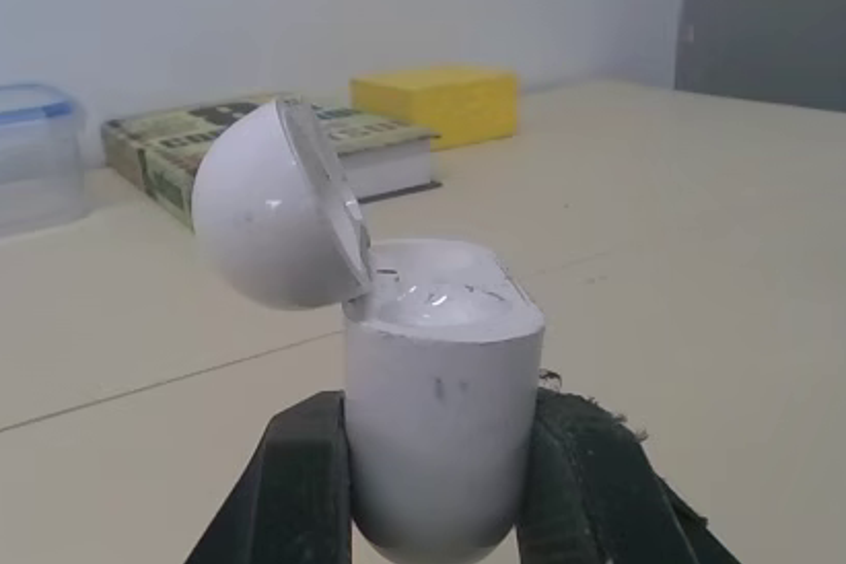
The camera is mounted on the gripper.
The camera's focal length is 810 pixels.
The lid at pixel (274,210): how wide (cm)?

1.6

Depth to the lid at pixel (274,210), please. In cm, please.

7.4

